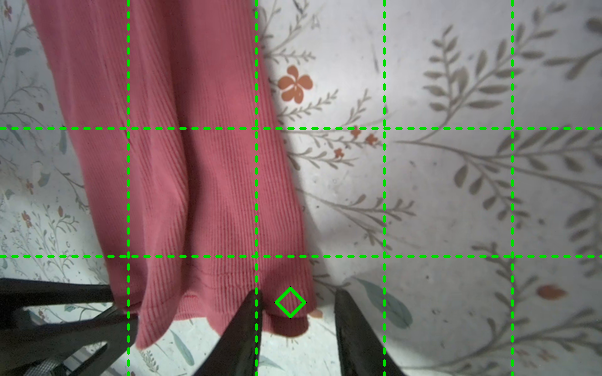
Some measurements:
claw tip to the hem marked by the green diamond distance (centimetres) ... 0.5
